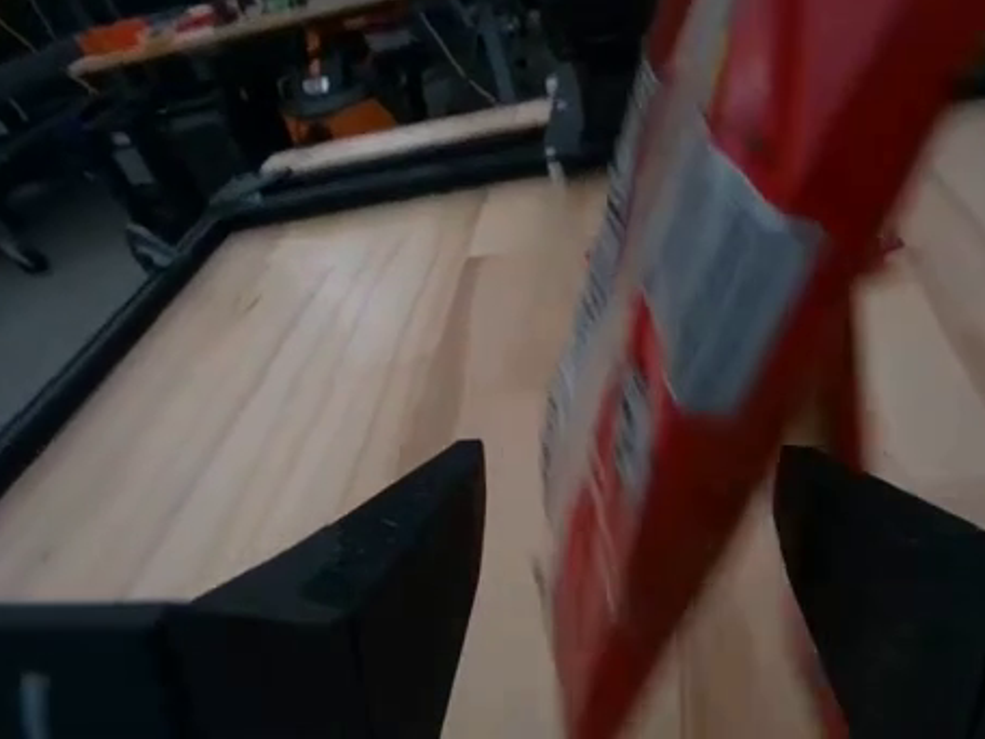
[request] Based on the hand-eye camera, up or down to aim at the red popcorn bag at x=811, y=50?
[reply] Up
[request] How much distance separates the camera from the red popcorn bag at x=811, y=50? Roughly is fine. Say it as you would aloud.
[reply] Three inches
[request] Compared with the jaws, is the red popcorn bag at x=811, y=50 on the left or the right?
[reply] Right
